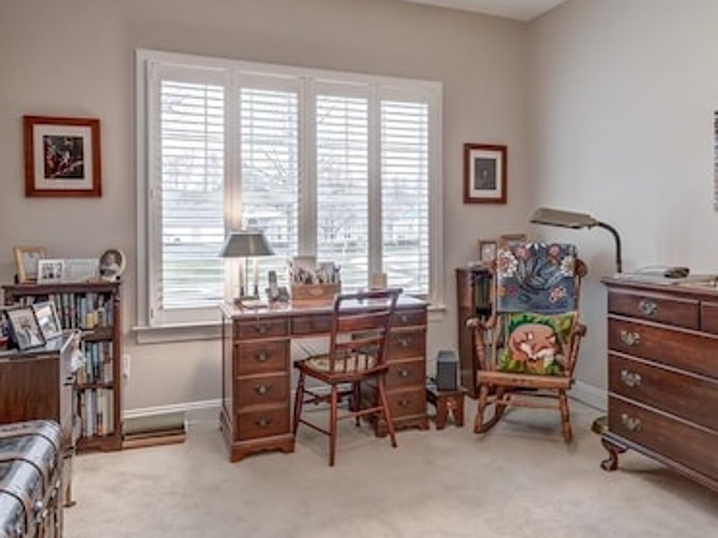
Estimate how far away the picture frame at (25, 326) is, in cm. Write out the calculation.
Opposite edges: (15, 308), (31, 349)
Physical size ~ 17.6 cm
Apparent size = sqrt((31 - 15)**2 + (349 - 308)**2) = 44 px
Focal length ~ 590 px
Depth = focal length * physical size / apparent size = 590 * 17.6 / 44 = 236.0 cm
